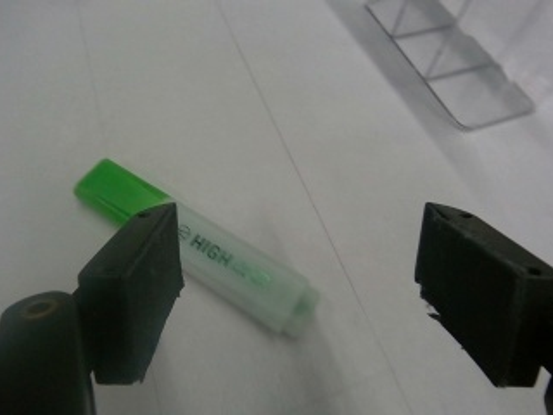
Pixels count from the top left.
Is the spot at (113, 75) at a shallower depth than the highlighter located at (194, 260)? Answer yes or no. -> no
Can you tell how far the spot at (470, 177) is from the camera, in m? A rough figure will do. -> roughly 0.21 m
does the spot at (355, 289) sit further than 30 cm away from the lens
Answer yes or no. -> no
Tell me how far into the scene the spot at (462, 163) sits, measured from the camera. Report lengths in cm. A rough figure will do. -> roughly 21 cm
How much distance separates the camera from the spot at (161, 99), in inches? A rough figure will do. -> roughly 8 in
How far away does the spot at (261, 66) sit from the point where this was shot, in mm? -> roughly 233 mm
